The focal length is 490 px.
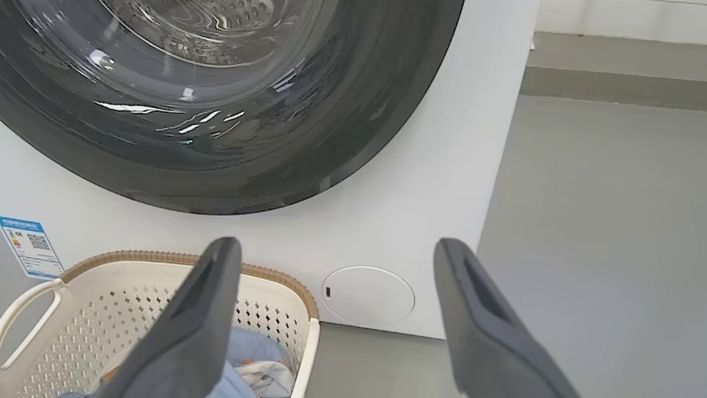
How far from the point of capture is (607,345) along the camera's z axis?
61.0 cm

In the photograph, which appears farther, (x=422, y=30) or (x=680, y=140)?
(x=680, y=140)

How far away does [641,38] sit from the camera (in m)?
1.230

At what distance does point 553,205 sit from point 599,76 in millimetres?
442

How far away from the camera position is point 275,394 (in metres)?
0.458

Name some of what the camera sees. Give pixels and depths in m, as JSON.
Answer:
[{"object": "round white cap", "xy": [367, 297], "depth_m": 0.554}]

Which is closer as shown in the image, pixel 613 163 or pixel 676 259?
pixel 676 259

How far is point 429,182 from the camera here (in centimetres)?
44.4

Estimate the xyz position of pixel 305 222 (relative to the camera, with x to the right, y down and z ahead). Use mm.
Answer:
(-49, 24, 494)

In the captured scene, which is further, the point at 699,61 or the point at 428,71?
the point at 699,61

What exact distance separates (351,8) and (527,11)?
12.3 centimetres

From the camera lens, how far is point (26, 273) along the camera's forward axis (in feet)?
2.144

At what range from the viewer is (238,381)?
0.430m

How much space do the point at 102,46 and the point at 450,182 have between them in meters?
0.339

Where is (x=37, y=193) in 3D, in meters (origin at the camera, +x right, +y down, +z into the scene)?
(-0.348, -0.006, 0.518)

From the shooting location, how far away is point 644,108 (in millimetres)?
1092

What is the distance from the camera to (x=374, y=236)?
0.494 meters

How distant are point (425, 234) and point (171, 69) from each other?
0.286m
